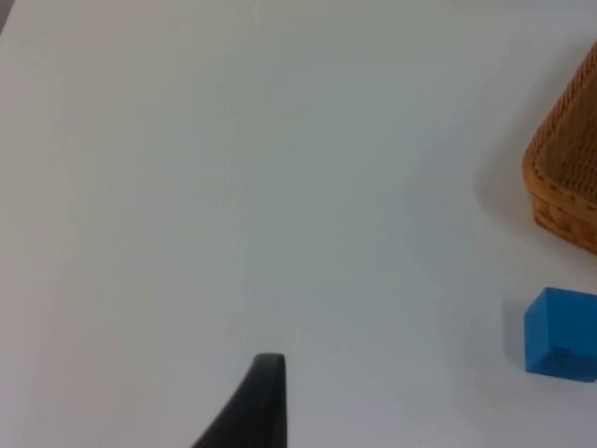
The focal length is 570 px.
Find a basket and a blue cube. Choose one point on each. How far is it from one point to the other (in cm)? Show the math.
Basket: pixel (568, 174), depth ~ 51.9 cm
Blue cube: pixel (560, 332), depth ~ 39.6 cm
Gap in the image plane ~ 13.7 cm
Depth gap = 51.9 - 39.6 = 12.3 cm
Total distance = sqrt(gap in the image plane**2 + depth gap**2) = sqrt(13.7**2 + 12.3**2) = 18.4 cm
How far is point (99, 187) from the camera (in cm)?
51.4
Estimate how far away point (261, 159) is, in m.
0.537
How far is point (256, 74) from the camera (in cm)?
59.9
